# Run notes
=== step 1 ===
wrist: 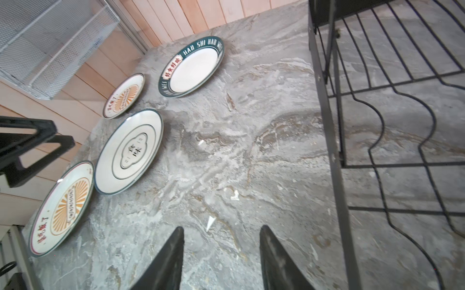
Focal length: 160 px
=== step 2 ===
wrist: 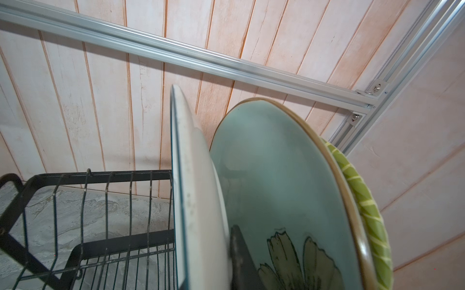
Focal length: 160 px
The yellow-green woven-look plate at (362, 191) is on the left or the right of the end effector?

Should be right.

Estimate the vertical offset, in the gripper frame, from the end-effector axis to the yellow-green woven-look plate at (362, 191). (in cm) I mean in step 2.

Around 1.4cm up, I think.

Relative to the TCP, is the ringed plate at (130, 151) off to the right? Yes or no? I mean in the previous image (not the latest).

no

